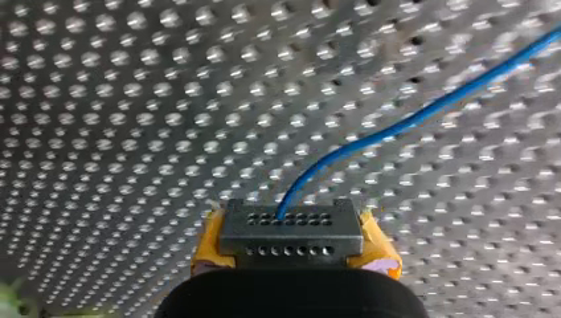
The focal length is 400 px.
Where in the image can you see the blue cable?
[409,122]

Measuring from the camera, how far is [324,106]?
0.22m

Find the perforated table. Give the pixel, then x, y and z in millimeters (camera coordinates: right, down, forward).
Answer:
[132,100], at (-91, -43, 245)

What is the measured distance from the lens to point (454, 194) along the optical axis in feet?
0.76

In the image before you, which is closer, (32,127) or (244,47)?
(244,47)

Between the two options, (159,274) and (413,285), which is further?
(159,274)

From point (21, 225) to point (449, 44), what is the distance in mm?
376

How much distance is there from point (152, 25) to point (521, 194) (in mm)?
221

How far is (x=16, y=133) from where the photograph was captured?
28.7 cm

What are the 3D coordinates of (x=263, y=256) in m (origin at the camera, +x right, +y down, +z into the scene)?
(-0.005, 0.025, 0.115)

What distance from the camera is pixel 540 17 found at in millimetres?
169

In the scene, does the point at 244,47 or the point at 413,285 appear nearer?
the point at 244,47

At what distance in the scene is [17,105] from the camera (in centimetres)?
27.0

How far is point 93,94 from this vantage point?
24.9 cm

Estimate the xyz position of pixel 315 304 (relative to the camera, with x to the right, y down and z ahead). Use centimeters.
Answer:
(0.6, 2.5, 7.5)

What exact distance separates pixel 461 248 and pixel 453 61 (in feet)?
0.41

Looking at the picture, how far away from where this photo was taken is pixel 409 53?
0.19 metres

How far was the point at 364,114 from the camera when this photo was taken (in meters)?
0.21

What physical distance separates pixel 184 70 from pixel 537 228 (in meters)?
0.22
